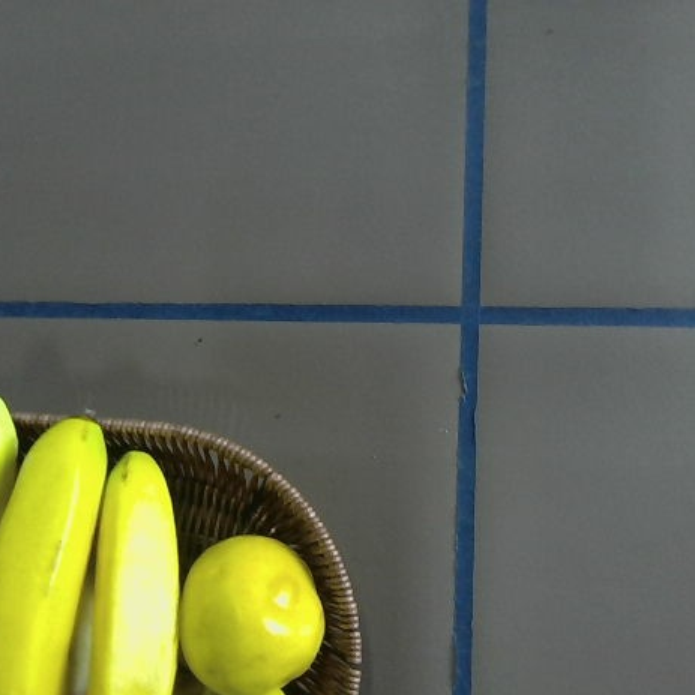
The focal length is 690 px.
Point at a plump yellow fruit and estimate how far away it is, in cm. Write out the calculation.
Pixel: (251, 611)
Opposite edges: (221, 542), (273, 688)
Span in pixels = √((273 − 221)² + (688 − 542)²) = 155 px
True span ≈ 7.3 cm
Depth = focal length × true span ÷ span in pixels = 690 × 7.3 ÷ 155 = 32.5 cm
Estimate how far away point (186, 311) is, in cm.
41.2
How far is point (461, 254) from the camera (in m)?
0.390
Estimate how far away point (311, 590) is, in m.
0.351
